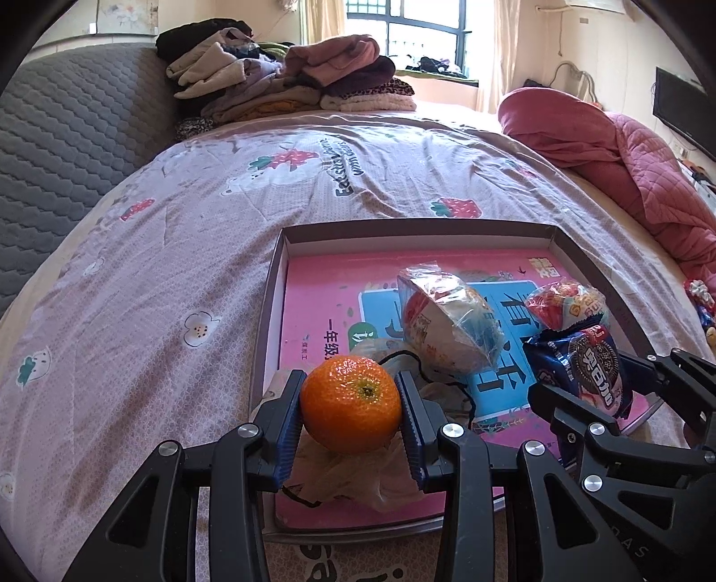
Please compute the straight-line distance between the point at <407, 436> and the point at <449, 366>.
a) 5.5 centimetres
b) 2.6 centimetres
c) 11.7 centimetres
a) 5.5 centimetres

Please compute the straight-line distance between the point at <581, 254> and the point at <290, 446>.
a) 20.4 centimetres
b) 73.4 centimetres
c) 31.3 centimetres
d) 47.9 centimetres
c) 31.3 centimetres

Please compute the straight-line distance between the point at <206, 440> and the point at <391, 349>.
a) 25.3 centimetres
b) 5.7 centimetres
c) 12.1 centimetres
c) 12.1 centimetres

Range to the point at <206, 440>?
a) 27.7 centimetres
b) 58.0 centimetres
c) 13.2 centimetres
c) 13.2 centimetres

